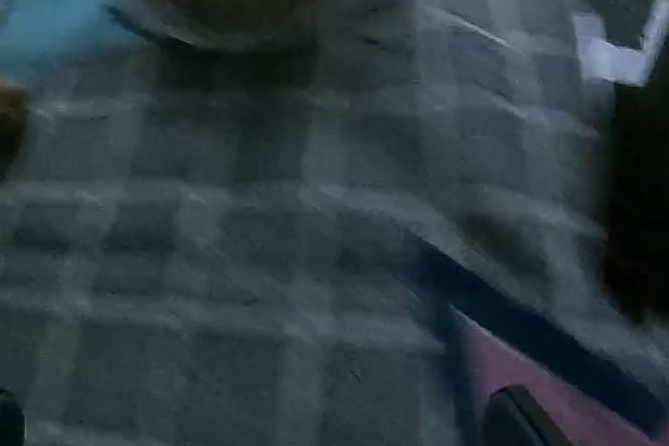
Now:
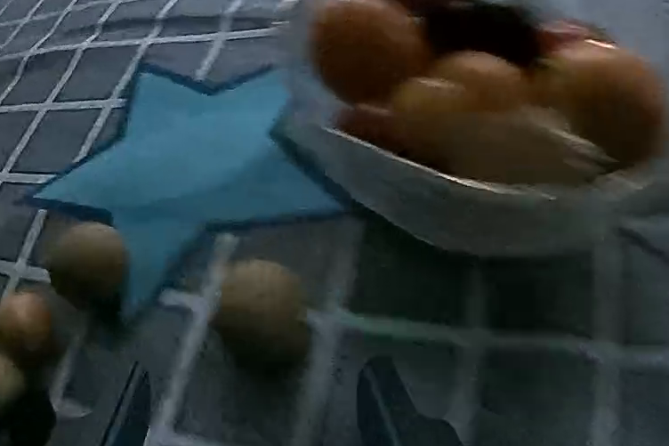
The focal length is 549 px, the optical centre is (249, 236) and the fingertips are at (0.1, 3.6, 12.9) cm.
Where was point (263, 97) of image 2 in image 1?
out of view
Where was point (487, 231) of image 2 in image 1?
[226, 23]
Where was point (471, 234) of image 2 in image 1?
[220, 29]
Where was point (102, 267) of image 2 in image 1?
out of view
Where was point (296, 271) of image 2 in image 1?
[118, 82]
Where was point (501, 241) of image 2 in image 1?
[241, 33]
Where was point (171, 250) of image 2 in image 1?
[34, 85]
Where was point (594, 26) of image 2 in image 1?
out of view
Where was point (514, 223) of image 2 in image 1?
[247, 18]
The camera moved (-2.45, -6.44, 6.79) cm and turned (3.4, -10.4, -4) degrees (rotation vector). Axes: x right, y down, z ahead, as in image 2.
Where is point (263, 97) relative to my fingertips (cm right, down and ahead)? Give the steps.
In image 1: out of view, so can't triangulate
Estimated depth ~ 20.6 cm
Right of the camera = (x - centre x) * depth / focal length = (263 - 249) * 20.6 / 549 = 0.5 cm
Down from the camera = (y - centre y) * depth / focal length = (97 - 236) * 20.6 / 549 = -5.2 cm
Offset = (right, down, depth) - fingertips = (0.5, -5.2, 20.6) - (0.1, 3.6, 12.9) = (0.4, -8.8, 7.7) cm
Would the fingertips close on that exact spot? no
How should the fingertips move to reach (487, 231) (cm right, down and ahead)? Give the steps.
In image 1: (226, 23)
Lens distortion: too large to triangulate
Estimated depth ~ 12.3 cm
Right of the camera ~ 5.7 cm
Down from the camera ~ -0.1 cm
Offset = (right, down, depth) - fingertips = (5.7, -0.1, 12.3) - (0.1, 3.6, 12.9) = (5.6, -3.7, -0.6) cm
Would the fingertips close on that exact spot? no
